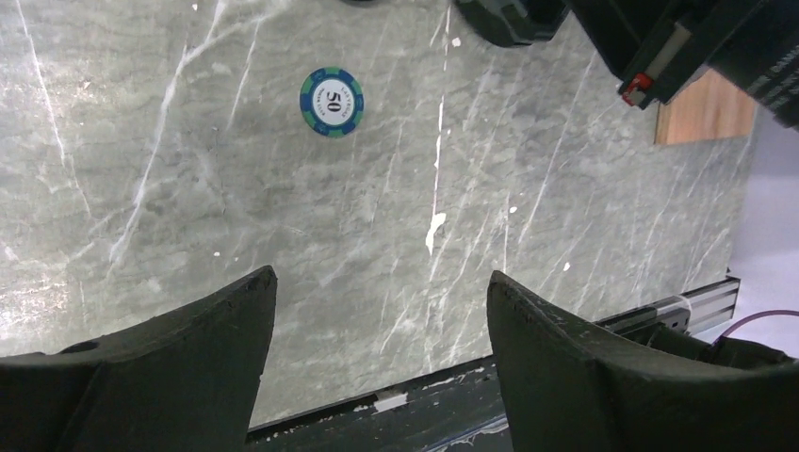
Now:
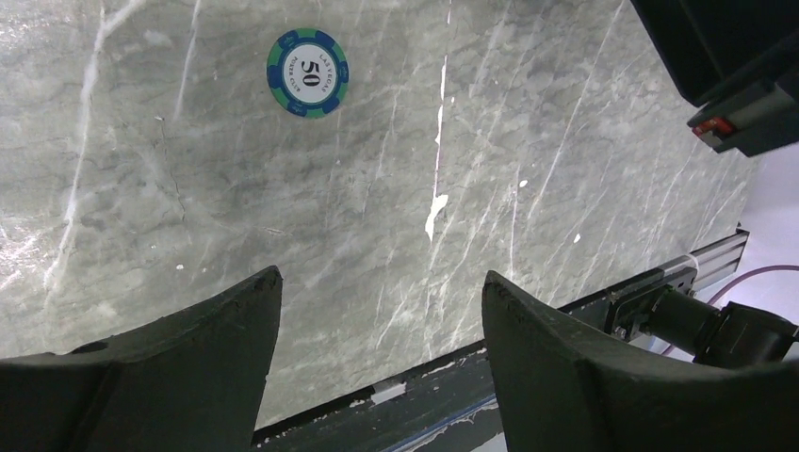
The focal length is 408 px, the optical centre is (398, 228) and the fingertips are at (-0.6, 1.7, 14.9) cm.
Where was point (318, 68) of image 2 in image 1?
[340, 98]
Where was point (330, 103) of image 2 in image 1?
[348, 126]
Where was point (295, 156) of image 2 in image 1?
[317, 168]
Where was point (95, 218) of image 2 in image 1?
[157, 205]
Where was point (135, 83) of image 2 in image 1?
[200, 100]
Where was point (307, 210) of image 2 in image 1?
[325, 215]
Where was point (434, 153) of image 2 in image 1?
[434, 176]
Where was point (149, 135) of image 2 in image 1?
[205, 141]
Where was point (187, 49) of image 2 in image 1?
[241, 77]
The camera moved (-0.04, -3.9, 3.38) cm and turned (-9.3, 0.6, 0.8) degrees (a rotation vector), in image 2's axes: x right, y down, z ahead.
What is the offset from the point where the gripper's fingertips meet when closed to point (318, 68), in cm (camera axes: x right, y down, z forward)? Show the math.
In image 1: (340, 98)
Lens distortion: small
With the camera's turn undone = (340, 98) rotated by (9.3, -0.6, -0.8) degrees = (329, 21)
Parallax in y = 21 - 68 = -47 px
Pixels from centre = 21 - 228 = -207 px
Depth = (focal length · move down - pixels from centre · move ahead) / parallax = (408 · (-3.9) - (-207) · 3.38) / (-47) = (-1591.2 - (-699.66)) / (-47) = -891.54 / (-47) = 19.0 cm
Right of the camera = (x - centre x) · depth / focal length = (318 - 398) · 19.0 / 408 = -3.7 cm
Down from the camera = (y - centre y) · depth / focal length = (68 - 228) · 19.0 / 408 = -7.5 cm
Offset = (right, down, depth) - fingertips = (-3.7, -7.5, 19.0) - (-0.6, 1.7, 14.9) = (-3.1, -9.2, 4.1) cm
Between the fingers? no
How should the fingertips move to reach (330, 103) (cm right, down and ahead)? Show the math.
In image 1: (348, 126)
Lens distortion: small
With the camera's turn undone = (348, 126) rotated by (9.3, -0.6, -0.8) degrees = (339, 53)
Parallax in y = 53 - 103 = -50 px
Pixels from centre = 53 - 228 = -175 px
Depth = (focal length · move down - pixels from centre · move ahead) / parallax = (408 · (-3.9) - (-175) · 3.38) / (-50) = (-1591.2 - (-591.5)) / (-50) = -999.7 / (-50) = 20.0 cm
Right of the camera = (x - centre x) · depth / focal length = (330 - 398) · 20.0 / 408 = -3.3 cm
Down from the camera = (y - centre y) · depth / focal length = (103 - 228) · 20.0 / 408 = -6.1 cm
Offset = (right, down, depth) - fingertips = (-3.3, -6.1, 20.0) - (-0.6, 1.7, 14.9) = (-2.7, -7.8, 5.1) cm
Between the fingers? no
